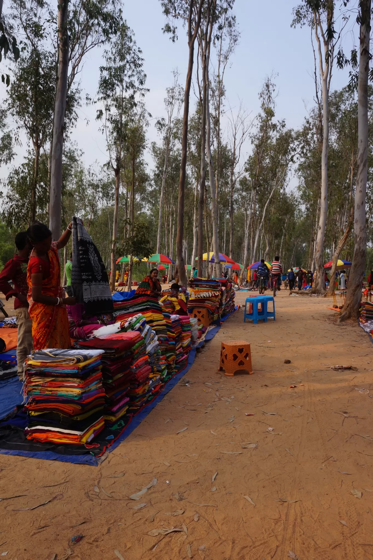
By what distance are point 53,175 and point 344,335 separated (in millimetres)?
8250

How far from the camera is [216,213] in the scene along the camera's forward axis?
1828 centimetres

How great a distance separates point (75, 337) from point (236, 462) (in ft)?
8.62

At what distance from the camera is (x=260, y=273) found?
61.8ft

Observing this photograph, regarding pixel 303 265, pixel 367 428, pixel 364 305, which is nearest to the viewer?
pixel 367 428

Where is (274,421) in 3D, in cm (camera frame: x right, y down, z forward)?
(92, 149, 398)

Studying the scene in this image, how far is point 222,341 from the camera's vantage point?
8.31 m

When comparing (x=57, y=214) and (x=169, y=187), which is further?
(x=169, y=187)

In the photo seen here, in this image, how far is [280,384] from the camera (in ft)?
17.3

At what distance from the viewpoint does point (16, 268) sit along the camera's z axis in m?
4.74

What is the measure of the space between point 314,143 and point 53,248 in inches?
1203

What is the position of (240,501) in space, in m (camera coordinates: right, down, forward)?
(0.37, 1.52, 2.59)

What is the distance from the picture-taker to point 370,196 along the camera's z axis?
97.0 ft

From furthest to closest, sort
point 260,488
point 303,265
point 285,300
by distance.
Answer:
point 303,265 > point 285,300 > point 260,488

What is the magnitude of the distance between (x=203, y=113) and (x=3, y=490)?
16771 millimetres

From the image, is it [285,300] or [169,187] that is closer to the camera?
[285,300]

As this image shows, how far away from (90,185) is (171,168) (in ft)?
24.8

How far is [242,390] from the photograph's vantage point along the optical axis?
5.08 meters

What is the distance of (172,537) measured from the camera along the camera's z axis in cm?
225

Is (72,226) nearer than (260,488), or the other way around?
(260,488)

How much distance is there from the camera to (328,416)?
4.09 meters

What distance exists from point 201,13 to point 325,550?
1929 cm

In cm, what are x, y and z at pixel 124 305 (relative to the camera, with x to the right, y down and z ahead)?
(-92, 38, 561)
